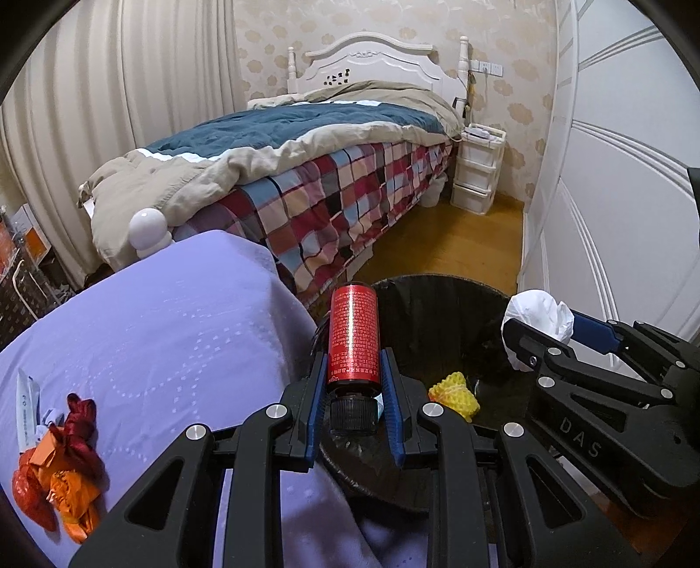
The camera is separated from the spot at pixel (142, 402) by 13 centimeters.
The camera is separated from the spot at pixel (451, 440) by 6 centimeters.
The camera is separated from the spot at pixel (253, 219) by 46 centimeters.
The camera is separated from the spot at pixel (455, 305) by 33 centimeters.
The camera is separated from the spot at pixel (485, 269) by 120 centimeters.
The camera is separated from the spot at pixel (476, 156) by 137 centimeters.
